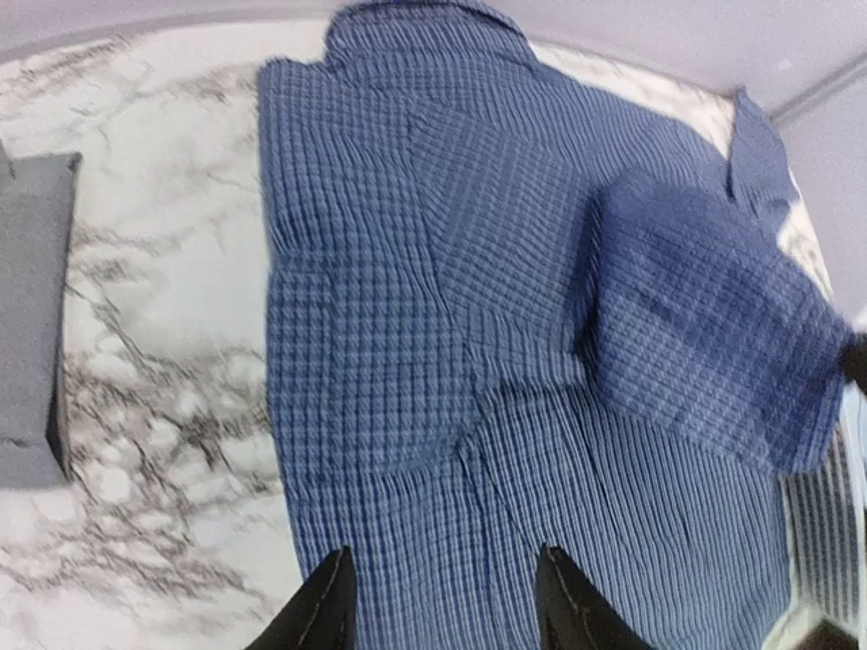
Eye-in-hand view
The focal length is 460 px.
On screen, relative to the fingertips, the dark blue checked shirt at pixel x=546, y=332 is higher.
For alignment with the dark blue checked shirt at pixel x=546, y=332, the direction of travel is right.
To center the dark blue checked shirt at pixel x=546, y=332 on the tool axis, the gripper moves 6.7 cm right and 3.4 cm down.
